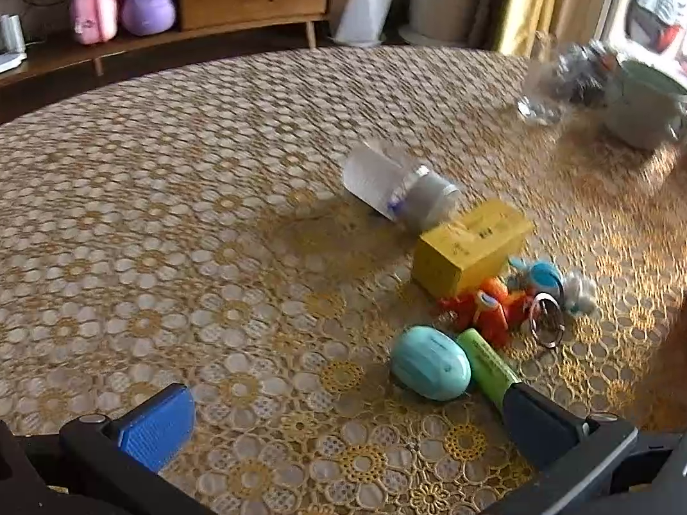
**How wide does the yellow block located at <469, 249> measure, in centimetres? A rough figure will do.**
approx. 4cm

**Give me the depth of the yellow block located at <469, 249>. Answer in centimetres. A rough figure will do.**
approx. 25cm

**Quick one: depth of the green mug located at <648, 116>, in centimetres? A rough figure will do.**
approx. 38cm

